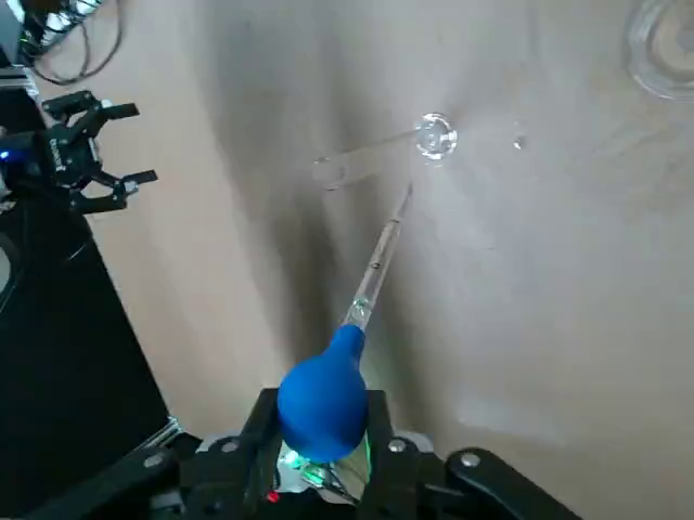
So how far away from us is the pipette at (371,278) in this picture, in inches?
9.5 inches
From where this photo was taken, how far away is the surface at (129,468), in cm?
9.9 centimeters
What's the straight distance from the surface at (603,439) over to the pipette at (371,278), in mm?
535 millimeters
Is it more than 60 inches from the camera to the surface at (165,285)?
no
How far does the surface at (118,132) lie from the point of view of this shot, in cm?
98.3 centimeters
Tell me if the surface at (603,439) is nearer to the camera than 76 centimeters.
yes
